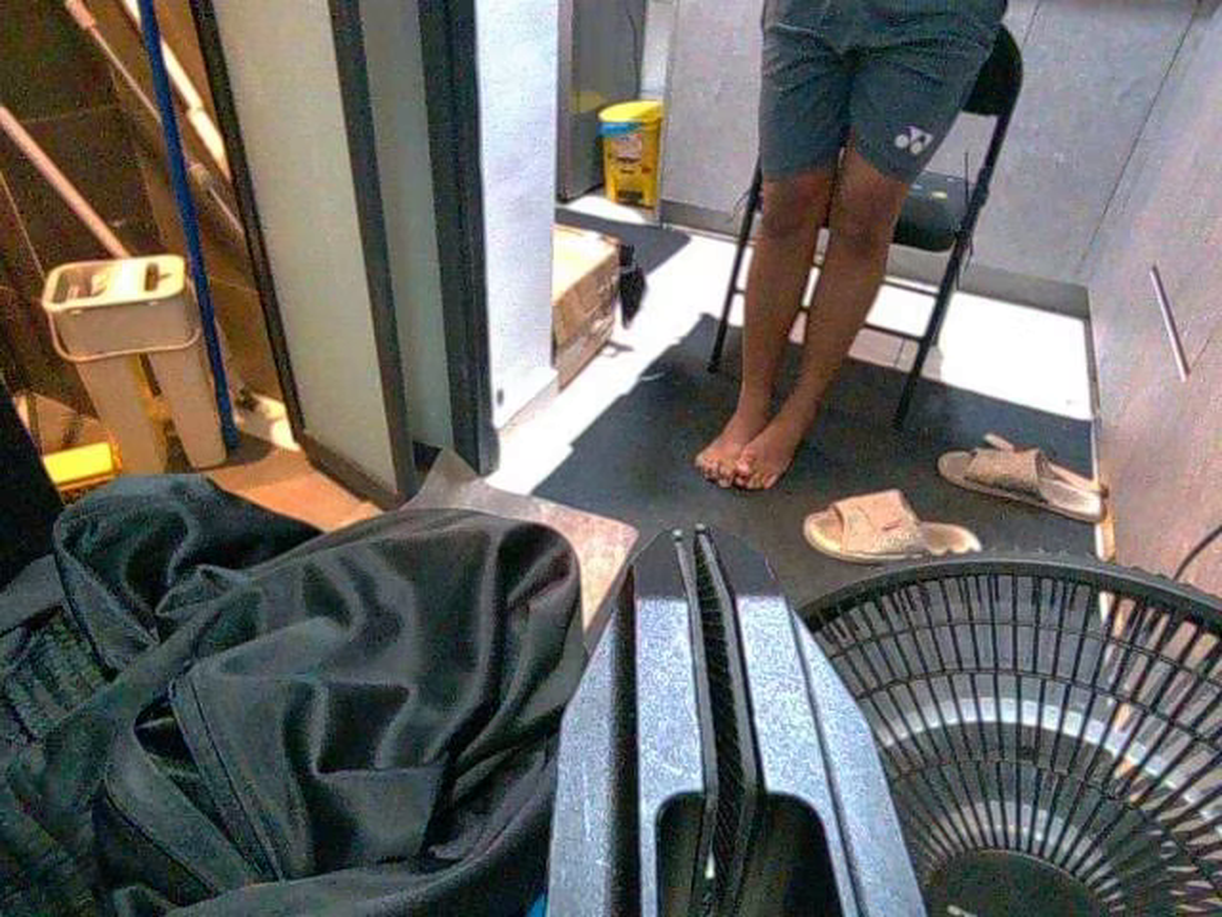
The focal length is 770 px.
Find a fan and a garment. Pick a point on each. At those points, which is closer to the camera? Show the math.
Fan: at (1037, 692), depth ≈ 34.3 cm
Garment: at (881, 71), depth ≈ 109.2 cm
Comparison: 34.3 < 109.2
Closer: fan
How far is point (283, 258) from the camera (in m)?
1.069
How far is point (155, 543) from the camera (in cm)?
36.6
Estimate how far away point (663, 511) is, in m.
1.278
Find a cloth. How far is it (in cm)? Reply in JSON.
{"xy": [319, 730], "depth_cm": 28.1}
